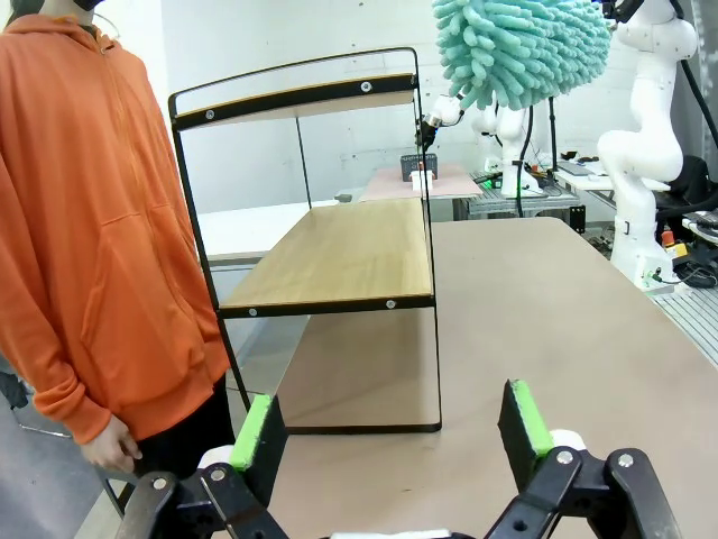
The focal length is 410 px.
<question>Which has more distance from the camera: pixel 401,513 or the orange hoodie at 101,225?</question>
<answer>The orange hoodie at 101,225 sits farther back.</answer>
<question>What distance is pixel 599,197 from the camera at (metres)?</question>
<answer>1.845 metres.</answer>
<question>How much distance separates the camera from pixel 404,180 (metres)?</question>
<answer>2.255 metres.</answer>
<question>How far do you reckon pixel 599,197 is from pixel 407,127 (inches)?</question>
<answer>Roughly 78.4 inches in a straight line.</answer>
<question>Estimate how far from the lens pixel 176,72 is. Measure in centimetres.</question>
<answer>I'd say 178.1 centimetres.</answer>
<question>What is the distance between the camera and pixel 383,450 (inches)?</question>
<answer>15.2 inches or so.</answer>
